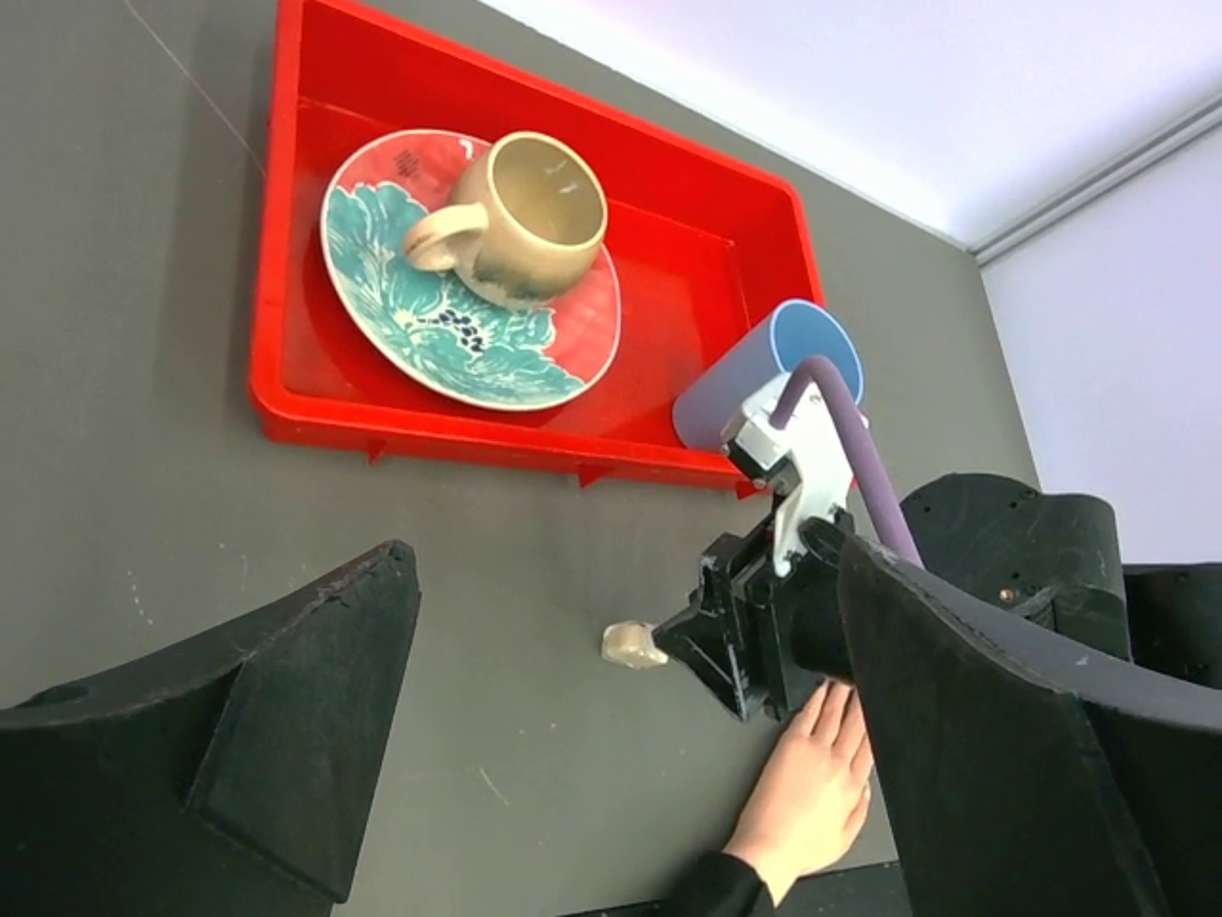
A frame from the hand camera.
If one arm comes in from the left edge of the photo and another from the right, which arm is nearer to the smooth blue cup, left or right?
Right
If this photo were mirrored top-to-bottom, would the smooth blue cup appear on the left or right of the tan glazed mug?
Right
